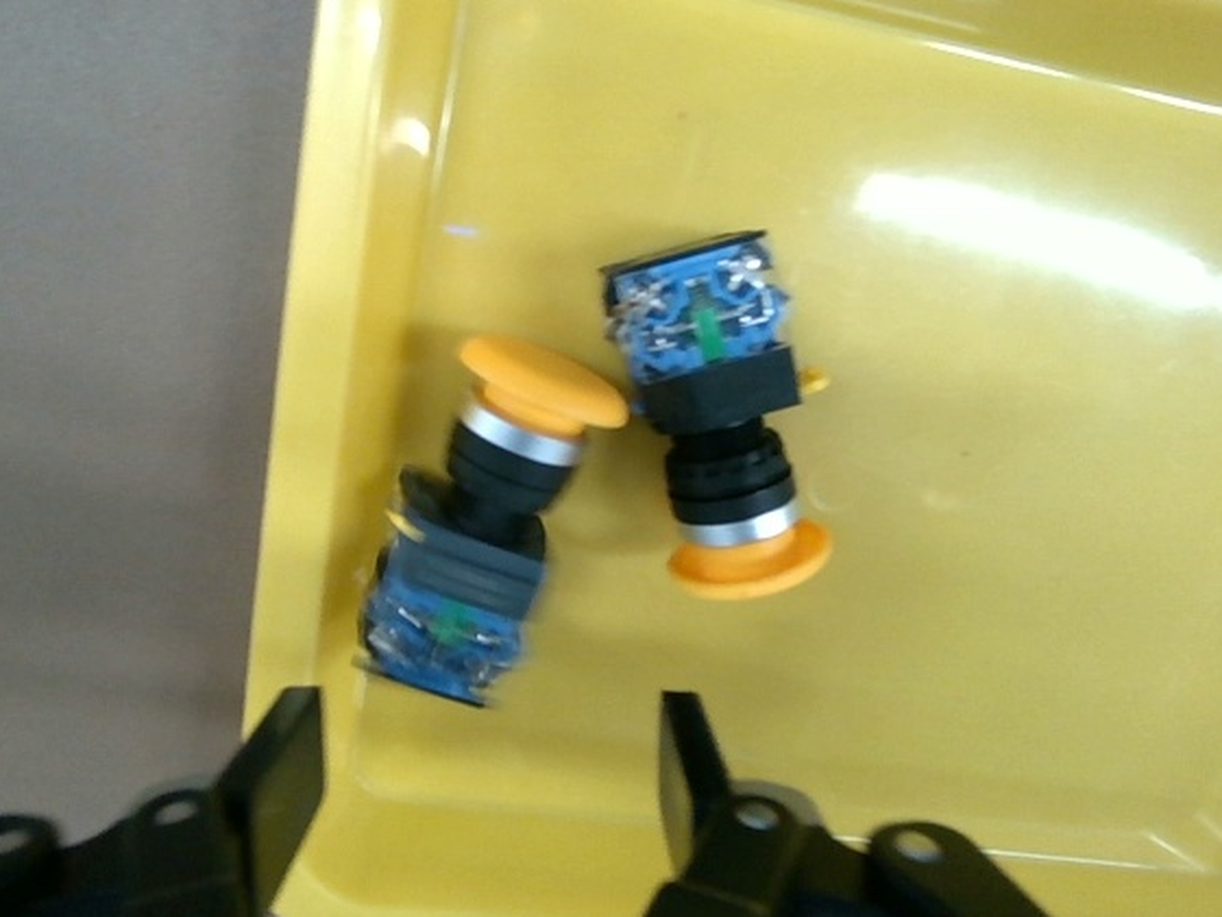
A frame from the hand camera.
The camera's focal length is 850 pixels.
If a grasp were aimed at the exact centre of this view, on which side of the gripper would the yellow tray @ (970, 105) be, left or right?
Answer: right
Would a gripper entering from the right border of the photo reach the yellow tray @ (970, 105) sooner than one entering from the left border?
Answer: yes
